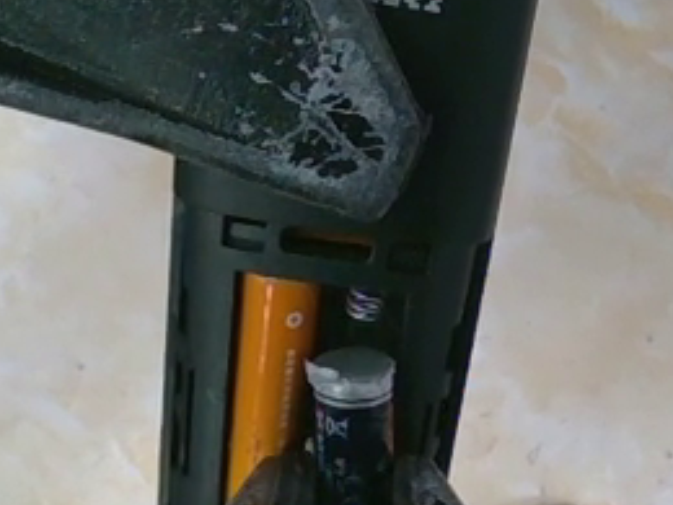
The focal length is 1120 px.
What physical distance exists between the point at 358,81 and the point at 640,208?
23.3 centimetres

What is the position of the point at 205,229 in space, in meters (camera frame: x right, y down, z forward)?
(-0.015, -0.003, 0.134)

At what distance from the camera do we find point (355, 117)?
116 mm

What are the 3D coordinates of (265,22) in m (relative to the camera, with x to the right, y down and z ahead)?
(-0.007, -0.023, 0.113)

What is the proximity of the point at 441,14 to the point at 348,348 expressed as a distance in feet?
0.140

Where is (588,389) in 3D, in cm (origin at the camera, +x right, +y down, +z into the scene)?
(7.7, 4.2, 33.5)

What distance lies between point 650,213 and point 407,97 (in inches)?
9.02

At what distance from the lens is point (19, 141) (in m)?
0.362

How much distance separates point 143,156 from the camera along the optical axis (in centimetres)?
35.5

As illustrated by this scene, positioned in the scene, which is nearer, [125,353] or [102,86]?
[102,86]

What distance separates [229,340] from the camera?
13.8 centimetres

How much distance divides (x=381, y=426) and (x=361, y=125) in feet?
0.129

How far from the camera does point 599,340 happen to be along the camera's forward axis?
0.334 m

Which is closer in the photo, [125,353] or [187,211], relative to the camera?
[187,211]

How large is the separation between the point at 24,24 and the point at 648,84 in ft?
0.811

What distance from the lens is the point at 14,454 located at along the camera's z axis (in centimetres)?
36.8

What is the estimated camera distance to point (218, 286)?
136 mm

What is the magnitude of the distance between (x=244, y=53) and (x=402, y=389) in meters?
0.048

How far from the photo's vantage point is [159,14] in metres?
0.113

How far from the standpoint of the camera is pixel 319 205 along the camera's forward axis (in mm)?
121
